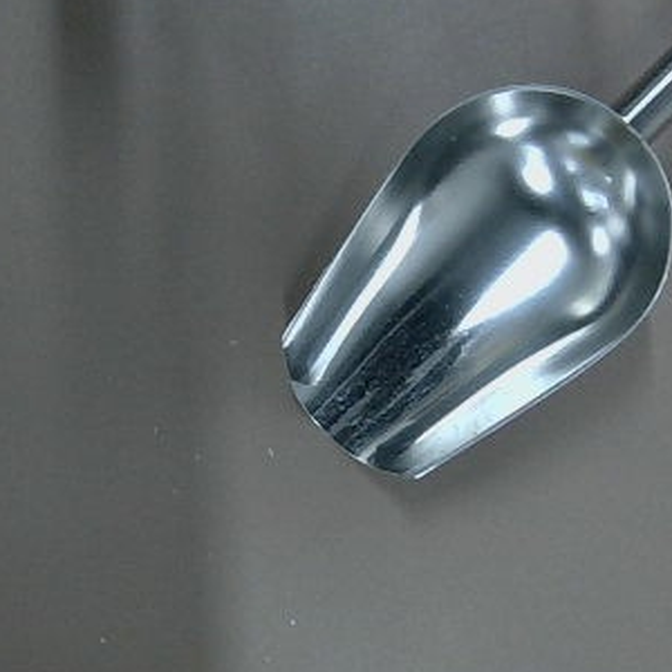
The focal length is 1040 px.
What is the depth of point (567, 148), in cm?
35.4
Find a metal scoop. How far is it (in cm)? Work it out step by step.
Location: (505, 258)
Opposite edges: (492, 91), (670, 252)
Size in the image = sqrt((670 - 492)^2 + (252 - 91)^2) = 240 px
Physical size: about 8.0 cm
Distance from the camera = focal length * physical size / size in the image = 1040 * 8.0 / 240 = 34.7 cm
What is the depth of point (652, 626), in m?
0.38
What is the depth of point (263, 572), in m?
0.38
